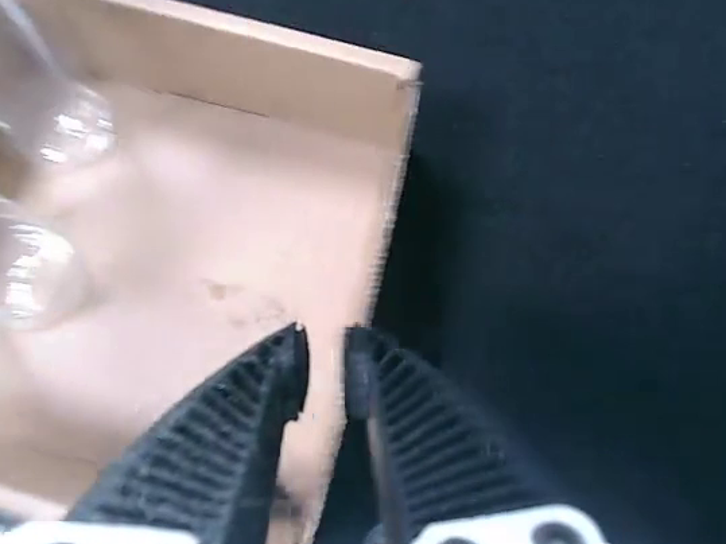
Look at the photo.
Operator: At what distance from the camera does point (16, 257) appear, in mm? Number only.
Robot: 216
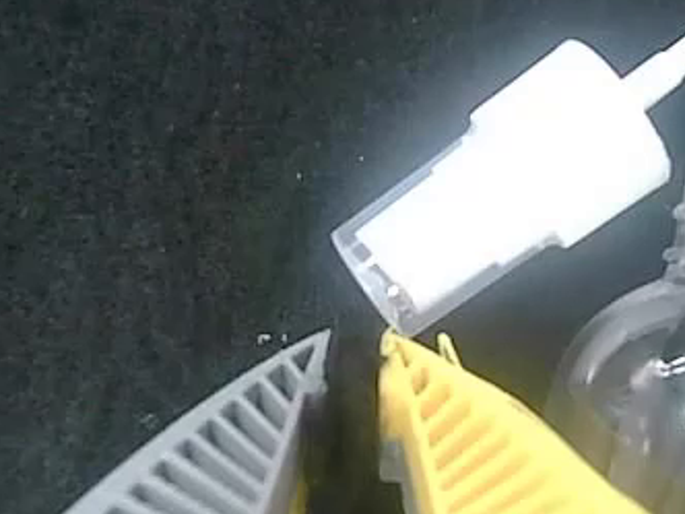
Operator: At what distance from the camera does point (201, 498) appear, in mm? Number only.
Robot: 102
